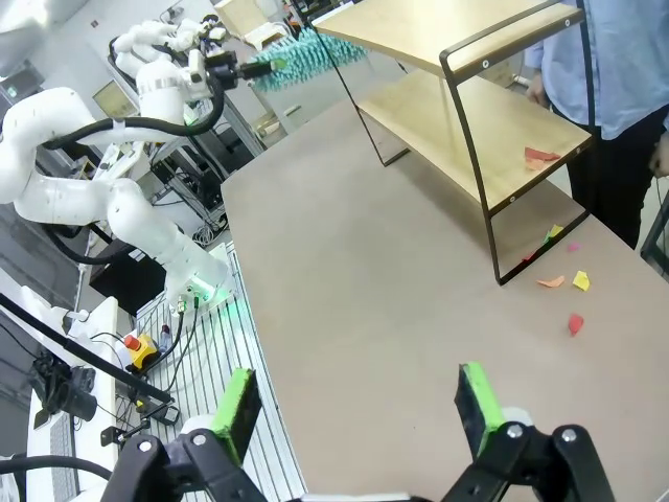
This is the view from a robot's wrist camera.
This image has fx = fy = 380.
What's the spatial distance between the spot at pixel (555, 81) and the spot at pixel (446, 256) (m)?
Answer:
0.454 metres
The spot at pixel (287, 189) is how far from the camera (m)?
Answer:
0.921 metres
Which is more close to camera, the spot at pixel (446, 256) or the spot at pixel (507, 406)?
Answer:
the spot at pixel (507, 406)
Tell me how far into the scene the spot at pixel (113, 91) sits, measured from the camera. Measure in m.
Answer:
2.485 metres
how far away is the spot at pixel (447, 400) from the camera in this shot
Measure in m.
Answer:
0.465 metres
